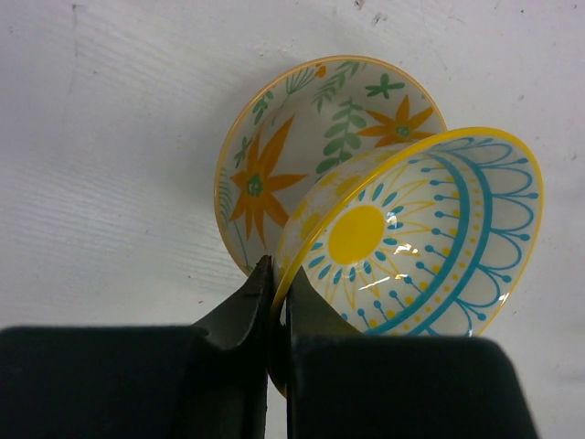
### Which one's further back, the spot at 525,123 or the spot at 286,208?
The spot at 525,123.

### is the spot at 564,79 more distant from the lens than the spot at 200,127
Yes.

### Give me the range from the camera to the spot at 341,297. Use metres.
0.175 m.

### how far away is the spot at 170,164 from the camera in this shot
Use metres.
0.197 m.

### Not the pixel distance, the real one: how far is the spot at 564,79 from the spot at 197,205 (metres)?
0.265 m.

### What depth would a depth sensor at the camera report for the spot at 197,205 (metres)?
0.208 m.

